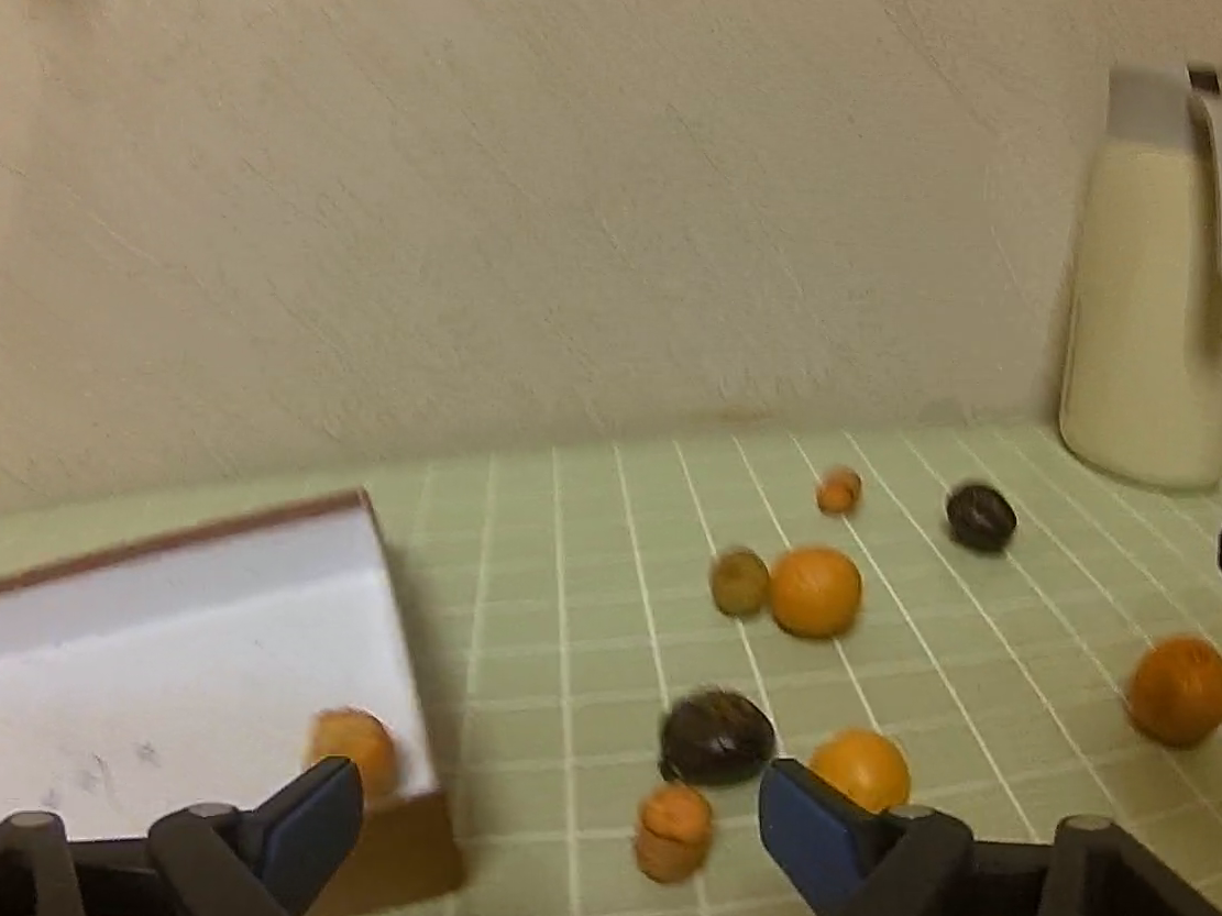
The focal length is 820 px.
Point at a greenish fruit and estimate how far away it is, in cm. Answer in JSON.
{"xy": [739, 582], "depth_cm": 34.1}
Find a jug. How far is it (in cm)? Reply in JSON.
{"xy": [1157, 272], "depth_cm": 36.7}
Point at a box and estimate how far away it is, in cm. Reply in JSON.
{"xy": [123, 646], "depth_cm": 36.0}
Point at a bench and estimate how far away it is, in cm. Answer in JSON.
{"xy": [567, 638], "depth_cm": 35.0}
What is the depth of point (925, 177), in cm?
45.8
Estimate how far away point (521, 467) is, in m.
0.498
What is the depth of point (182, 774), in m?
0.284
